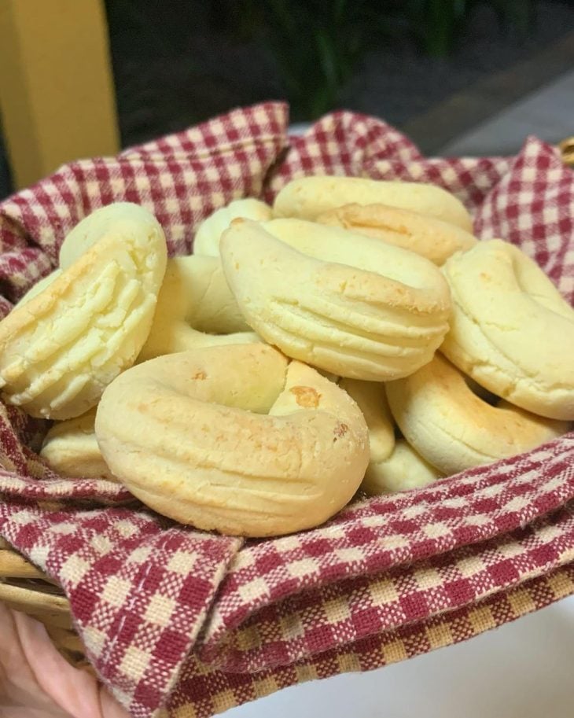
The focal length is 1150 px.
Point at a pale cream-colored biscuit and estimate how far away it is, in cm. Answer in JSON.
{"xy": [234, 440], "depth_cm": 30.1}
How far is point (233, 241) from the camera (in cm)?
36.0
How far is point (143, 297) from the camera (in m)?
0.344
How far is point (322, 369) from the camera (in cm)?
35.0
